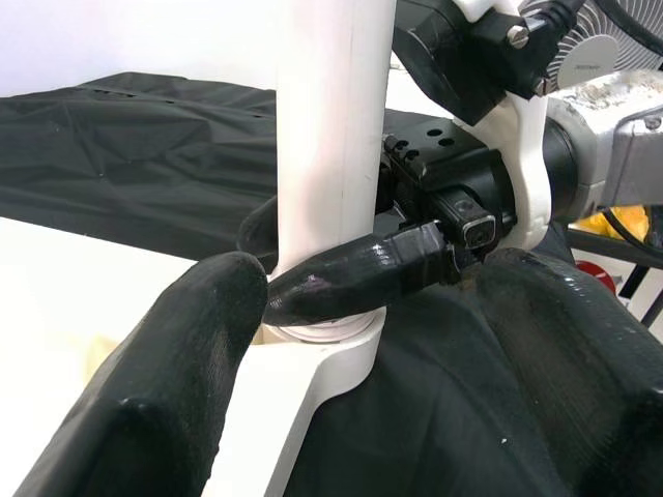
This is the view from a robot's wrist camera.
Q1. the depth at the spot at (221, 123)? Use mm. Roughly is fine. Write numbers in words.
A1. Four hundred eighty-two millimetres.

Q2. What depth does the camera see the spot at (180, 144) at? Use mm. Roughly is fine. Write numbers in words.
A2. Four hundred twenty-six millimetres.

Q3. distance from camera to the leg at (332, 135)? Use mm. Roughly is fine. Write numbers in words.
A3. One hundred forty-one millimetres.

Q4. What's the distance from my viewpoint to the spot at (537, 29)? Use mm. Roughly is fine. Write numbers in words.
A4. One hundred sixteen millimetres.

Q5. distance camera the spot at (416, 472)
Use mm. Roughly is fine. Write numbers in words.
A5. One hundred sixty-five millimetres.

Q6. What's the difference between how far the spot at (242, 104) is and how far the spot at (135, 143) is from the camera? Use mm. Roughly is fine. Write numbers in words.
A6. One hundred forty-one millimetres.

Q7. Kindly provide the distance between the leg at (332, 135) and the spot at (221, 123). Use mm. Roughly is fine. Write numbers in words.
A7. Three hundred eighty millimetres.

